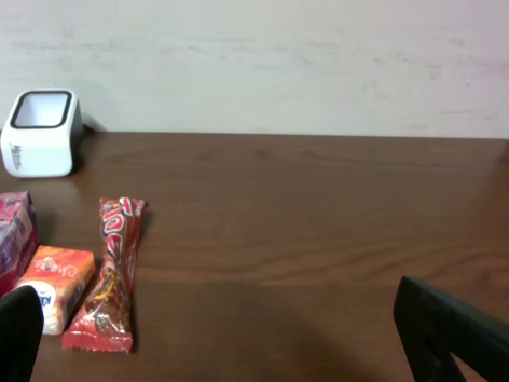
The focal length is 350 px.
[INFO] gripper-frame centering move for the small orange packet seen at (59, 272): 5 inches to the left, 4 inches down.
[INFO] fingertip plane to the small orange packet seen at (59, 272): 6 inches.
